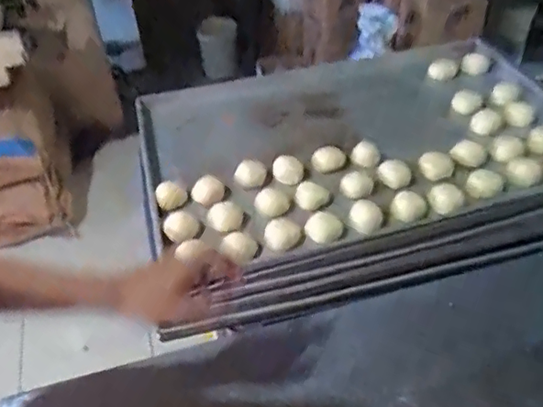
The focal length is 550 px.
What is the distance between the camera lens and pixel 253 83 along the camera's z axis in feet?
3.38

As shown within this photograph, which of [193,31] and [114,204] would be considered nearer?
[114,204]

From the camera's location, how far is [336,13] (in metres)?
1.67

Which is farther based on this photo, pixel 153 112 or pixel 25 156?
pixel 25 156

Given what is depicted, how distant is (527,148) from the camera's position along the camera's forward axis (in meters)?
0.89

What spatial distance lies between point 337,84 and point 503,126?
1.124 feet

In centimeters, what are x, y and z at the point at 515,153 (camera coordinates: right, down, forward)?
(38.5, -7.9, 87.5)

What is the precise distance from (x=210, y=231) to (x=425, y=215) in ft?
1.00

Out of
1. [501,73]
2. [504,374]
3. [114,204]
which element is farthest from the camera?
[114,204]

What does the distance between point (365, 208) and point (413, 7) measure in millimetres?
1019

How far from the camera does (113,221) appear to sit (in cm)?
204.1

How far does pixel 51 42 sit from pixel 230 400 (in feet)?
5.33

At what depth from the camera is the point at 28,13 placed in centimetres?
183.2

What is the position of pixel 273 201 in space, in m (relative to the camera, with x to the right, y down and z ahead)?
(0.003, -0.003, 0.821)

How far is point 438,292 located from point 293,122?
0.37 meters

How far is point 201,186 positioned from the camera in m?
0.81

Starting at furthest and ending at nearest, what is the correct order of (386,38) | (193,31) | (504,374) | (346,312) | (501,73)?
(193,31) → (386,38) → (501,73) → (346,312) → (504,374)

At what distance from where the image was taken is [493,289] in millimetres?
770

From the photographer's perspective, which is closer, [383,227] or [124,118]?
[383,227]

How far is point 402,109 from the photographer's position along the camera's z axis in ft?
3.34

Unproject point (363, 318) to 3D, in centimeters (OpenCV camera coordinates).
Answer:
(12.2, 15.3, 73.3)

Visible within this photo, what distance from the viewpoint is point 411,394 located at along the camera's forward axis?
644 mm

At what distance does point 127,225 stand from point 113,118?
429 mm
